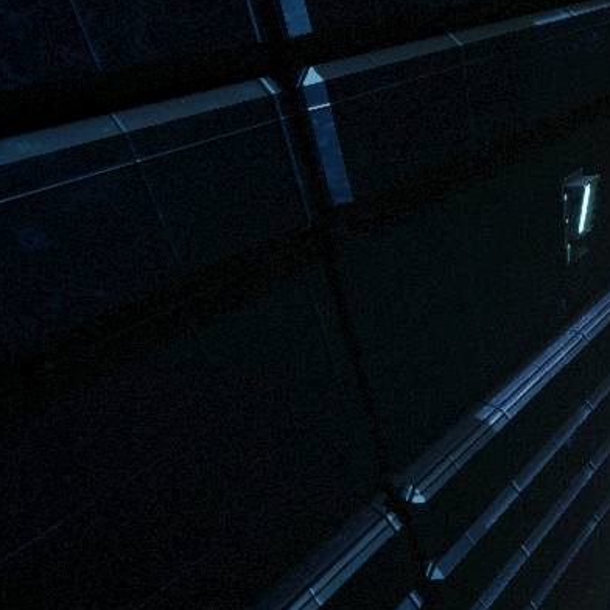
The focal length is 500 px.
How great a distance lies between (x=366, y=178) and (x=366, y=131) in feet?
0.88

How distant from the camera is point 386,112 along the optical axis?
294cm

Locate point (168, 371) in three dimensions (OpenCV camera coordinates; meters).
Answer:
(-0.70, 0.35, 2.77)

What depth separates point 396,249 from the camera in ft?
11.5

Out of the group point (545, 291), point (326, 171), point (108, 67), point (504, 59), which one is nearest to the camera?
point (108, 67)

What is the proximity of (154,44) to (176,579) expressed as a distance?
9.33 feet

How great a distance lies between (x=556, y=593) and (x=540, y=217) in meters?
4.63

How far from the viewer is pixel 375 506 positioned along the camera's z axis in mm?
3958

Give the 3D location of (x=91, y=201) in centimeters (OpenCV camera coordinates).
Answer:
(-87, -44, 220)

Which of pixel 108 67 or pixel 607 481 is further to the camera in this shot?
pixel 607 481

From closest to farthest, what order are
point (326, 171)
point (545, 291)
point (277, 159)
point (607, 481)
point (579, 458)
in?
point (277, 159)
point (326, 171)
point (545, 291)
point (579, 458)
point (607, 481)

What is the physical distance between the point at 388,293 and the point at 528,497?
118 inches

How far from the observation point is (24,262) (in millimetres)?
2121

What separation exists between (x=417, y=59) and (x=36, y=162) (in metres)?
2.19

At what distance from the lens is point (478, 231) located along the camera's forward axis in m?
3.97

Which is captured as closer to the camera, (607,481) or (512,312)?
(512,312)

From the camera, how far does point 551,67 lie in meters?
3.75

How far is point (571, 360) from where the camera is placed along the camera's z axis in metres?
4.91

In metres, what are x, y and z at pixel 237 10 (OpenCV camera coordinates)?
(-0.30, -1.38, 2.34)

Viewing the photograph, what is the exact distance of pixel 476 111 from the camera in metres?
3.37

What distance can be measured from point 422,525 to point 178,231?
3134 millimetres

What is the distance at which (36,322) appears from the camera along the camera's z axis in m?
2.19

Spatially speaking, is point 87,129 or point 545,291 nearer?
point 87,129
